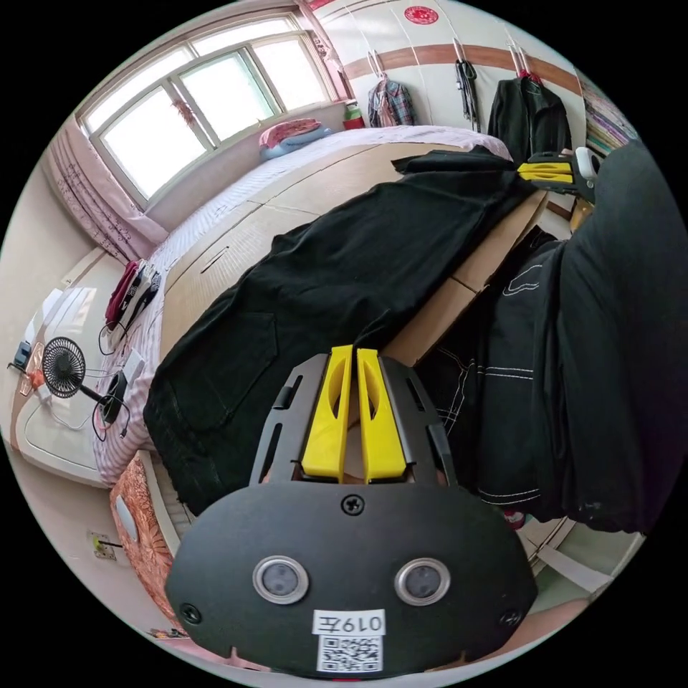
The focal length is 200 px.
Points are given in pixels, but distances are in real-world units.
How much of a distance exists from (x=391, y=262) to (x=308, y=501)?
0.30 meters

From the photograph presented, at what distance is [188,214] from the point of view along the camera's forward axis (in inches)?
61.65

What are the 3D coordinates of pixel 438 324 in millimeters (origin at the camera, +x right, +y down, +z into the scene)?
(111, -32, 233)

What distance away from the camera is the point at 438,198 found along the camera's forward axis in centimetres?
32.8

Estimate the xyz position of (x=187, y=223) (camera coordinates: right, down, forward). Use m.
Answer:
(-1.550, -1.225, 1.354)

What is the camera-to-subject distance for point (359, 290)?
0.27 meters

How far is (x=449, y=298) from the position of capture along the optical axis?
24.4 centimetres

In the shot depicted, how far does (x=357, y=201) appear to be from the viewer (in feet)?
1.22

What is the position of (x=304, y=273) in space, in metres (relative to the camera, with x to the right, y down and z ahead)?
(-0.072, -0.127, 0.316)

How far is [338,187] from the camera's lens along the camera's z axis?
493 millimetres

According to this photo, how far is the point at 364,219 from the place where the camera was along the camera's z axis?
0.34 metres

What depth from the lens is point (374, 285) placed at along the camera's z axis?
0.889ft

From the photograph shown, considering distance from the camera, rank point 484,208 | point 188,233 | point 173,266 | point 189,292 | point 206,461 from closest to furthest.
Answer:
point 206,461, point 484,208, point 189,292, point 173,266, point 188,233

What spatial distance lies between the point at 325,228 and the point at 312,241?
0.04m

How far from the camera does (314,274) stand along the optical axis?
0.31 meters

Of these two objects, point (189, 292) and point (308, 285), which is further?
point (189, 292)

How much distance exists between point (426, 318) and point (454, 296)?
0.06 metres

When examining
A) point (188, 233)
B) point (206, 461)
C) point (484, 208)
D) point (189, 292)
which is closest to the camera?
point (206, 461)

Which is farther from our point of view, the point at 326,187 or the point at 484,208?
the point at 326,187

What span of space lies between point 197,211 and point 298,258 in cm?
226.5

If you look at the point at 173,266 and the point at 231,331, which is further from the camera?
the point at 173,266

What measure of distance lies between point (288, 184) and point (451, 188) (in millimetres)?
704

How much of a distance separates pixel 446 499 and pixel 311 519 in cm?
3.9
